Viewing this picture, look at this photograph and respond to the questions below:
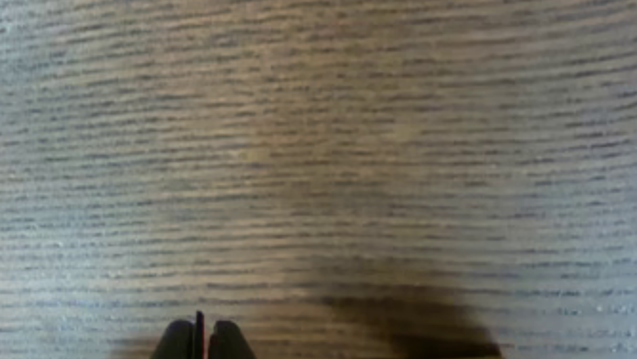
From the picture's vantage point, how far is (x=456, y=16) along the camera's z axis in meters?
0.097

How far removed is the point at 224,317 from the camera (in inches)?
4.88

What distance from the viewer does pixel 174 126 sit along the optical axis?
10.5cm

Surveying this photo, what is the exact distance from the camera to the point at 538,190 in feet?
0.363

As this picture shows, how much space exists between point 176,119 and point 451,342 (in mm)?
67

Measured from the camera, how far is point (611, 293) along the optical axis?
0.120 m

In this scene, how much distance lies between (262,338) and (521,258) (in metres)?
0.050

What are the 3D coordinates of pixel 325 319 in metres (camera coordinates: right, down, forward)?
(0.001, 0.027, 0.124)

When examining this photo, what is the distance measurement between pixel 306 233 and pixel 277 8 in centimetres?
4.1

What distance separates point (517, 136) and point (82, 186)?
0.076 metres

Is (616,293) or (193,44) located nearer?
(193,44)

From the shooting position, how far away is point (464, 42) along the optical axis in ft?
0.325

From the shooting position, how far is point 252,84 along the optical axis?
0.102m

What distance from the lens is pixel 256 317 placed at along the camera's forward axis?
12.4 centimetres

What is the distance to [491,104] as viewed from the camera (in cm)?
10.4

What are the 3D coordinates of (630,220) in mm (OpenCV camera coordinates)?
(50, 6, 113)

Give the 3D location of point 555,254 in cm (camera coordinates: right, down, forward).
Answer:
(4.0, 1.2, 11.7)

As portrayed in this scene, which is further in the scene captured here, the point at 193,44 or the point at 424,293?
the point at 424,293

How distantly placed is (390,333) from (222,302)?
3.2cm

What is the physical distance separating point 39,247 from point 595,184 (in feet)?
0.330
